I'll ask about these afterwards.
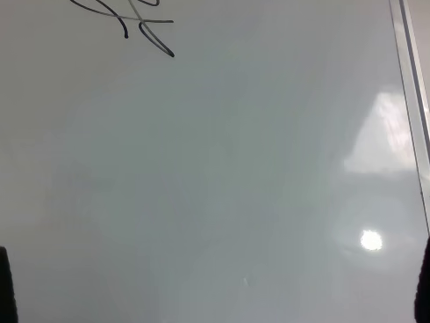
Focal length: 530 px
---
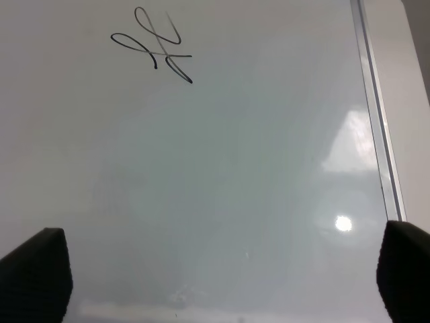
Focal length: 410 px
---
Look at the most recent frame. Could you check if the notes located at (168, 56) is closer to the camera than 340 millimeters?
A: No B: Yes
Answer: A
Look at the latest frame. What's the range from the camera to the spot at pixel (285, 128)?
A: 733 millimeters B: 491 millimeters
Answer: B
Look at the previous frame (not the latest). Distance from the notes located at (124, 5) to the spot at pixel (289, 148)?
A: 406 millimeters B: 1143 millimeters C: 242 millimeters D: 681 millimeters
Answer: C
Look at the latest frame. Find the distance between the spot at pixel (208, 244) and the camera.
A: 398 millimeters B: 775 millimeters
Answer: A
